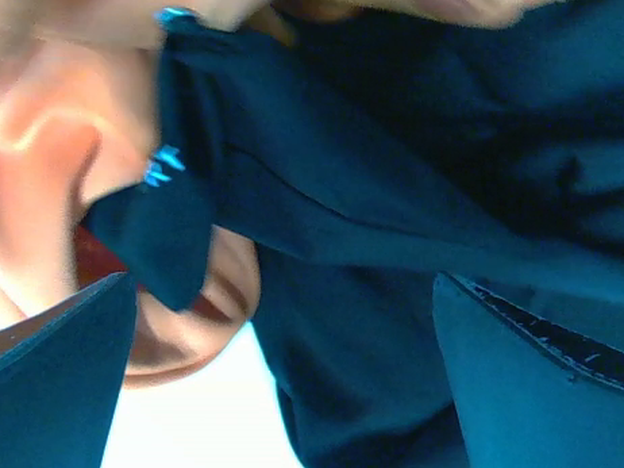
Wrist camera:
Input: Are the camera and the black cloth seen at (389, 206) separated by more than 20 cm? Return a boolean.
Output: False
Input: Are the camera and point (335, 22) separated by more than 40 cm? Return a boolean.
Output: False
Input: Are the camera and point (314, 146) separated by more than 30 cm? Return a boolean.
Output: False
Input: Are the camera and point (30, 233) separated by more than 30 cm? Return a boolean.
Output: False
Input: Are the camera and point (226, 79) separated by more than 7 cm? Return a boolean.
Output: True
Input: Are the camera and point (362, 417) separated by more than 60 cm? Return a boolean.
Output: False
